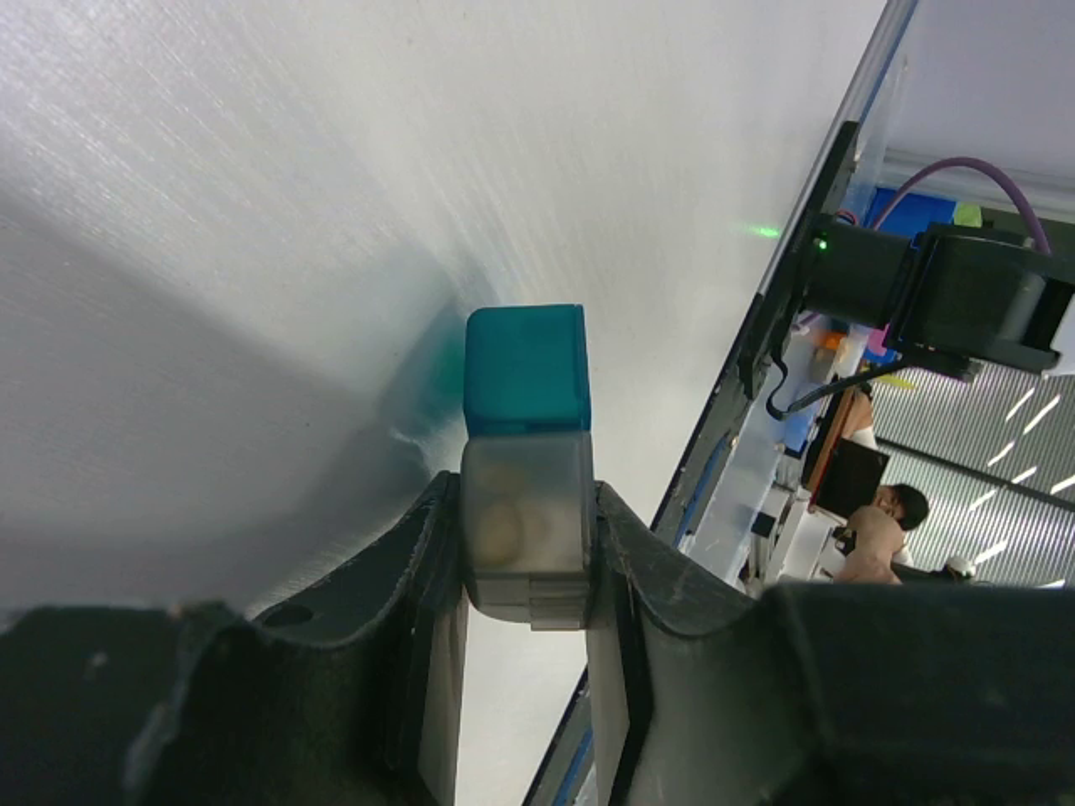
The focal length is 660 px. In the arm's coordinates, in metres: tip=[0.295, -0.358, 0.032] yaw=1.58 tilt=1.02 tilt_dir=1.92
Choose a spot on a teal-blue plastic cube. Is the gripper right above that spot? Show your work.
Teal-blue plastic cube: pixel (528, 376)
Where the gripper would land: (461, 460)
Gap right in the picture ≈ -0.009 m (measured in the arm's xy plane; from this camera angle, the point appears right of the landing spot)
Gap up in the picture ≈ 0.035 m
Picture right, in the arm's axes = (cos(yaw), sin(yaw)) = (cos(1.58), sin(1.58)) = (-0.009, 1.000)
Picture up, in the arm's axes = (-sin(yaw), cos(yaw)) = (-1.000, -0.009)
Move = gap right × picture right + gap up × picture up = -0.009 × (-0.009, 1.000) + 0.035 × (-1.000, -0.009) = (-0.035, -0.009) m
Goal = tip + move = (0.295, -0.358) + (-0.035, -0.009) = (0.260, -0.367) m
Distance to move = √((-0.035)² + (-0.009)²) = 0.036 m
Lined up (within 0.02 m)? 0.036 ≥ 0.02, so no
